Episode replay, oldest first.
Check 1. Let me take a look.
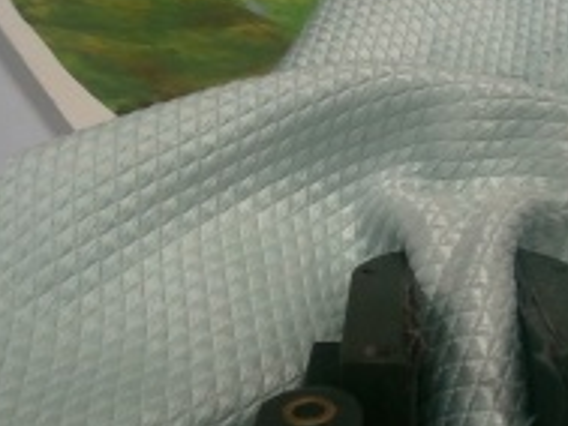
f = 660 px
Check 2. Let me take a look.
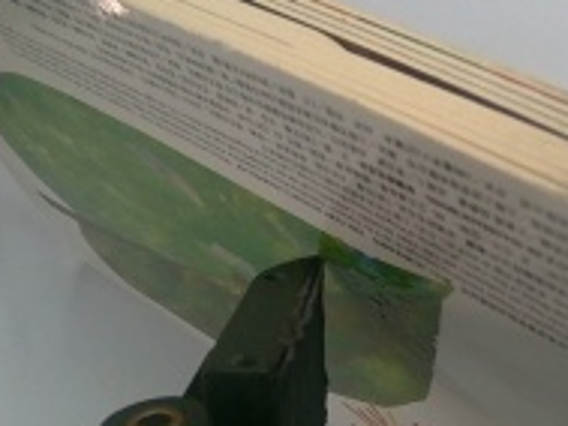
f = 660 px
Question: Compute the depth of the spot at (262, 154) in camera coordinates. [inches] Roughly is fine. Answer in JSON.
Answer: {"estimate_in": 3}

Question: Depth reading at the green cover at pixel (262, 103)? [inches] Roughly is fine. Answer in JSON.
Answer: {"estimate_in": 3}

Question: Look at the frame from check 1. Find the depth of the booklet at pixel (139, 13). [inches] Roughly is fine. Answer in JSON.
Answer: {"estimate_in": 7}

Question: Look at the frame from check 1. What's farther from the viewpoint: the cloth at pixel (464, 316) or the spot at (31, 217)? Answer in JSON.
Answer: {"estimate": "spot at (31, 217)"}

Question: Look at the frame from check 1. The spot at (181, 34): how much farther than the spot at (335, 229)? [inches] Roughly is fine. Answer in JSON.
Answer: {"estimate_in": 2}

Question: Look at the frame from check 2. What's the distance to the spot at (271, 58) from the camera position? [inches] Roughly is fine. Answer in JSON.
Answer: {"estimate_in": 3}

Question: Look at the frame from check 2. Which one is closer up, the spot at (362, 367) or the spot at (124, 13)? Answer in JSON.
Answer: {"estimate": "spot at (124, 13)"}

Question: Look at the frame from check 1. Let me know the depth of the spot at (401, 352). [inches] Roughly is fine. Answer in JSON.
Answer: {"estimate_in": 3}

